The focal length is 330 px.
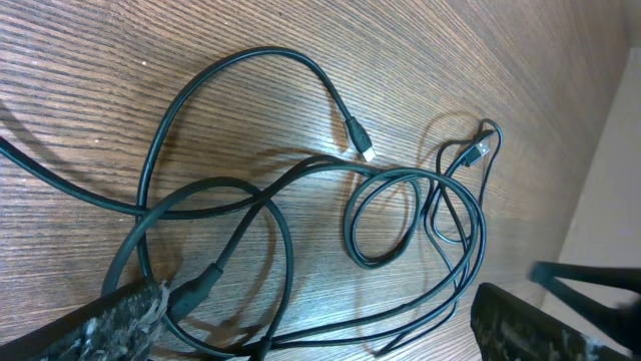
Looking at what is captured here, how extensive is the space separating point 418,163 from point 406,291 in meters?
0.121

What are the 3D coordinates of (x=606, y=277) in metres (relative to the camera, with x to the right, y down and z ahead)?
(0.188, 0.063, 0.212)

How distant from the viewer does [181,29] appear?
0.125 meters

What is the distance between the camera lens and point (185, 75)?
0.131m

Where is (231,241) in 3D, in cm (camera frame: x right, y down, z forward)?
(-4.4, 2.9, 16.0)

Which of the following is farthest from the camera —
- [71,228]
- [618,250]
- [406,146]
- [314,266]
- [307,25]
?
[618,250]

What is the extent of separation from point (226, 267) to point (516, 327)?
0.130 m

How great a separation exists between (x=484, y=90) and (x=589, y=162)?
58.6 cm

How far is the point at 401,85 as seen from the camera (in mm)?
219

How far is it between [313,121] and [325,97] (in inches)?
0.58

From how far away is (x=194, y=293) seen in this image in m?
0.147

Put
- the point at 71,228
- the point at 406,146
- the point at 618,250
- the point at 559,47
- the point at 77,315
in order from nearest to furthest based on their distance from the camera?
the point at 77,315 → the point at 71,228 → the point at 406,146 → the point at 559,47 → the point at 618,250

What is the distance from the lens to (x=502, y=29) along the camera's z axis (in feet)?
0.960

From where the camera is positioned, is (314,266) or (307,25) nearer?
(307,25)

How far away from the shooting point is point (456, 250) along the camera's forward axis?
13.62 inches

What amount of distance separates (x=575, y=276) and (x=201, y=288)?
0.793 feet

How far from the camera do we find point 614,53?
1.972ft

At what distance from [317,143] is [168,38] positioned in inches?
3.53

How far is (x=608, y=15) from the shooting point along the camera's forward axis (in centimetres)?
50.7

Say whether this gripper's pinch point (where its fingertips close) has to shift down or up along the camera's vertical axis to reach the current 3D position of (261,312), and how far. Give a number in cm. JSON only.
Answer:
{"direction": "down", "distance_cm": 4.2}

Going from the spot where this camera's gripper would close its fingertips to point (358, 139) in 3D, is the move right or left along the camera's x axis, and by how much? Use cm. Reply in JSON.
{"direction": "right", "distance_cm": 2.3}

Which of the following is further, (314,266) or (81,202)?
(314,266)

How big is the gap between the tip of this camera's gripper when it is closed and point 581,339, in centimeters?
6.1

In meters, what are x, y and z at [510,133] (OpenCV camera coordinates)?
(0.213, -0.054, 0.364)

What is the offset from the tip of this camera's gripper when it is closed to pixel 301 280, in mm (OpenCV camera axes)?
(-11, 28, 108)

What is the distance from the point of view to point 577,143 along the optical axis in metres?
0.588
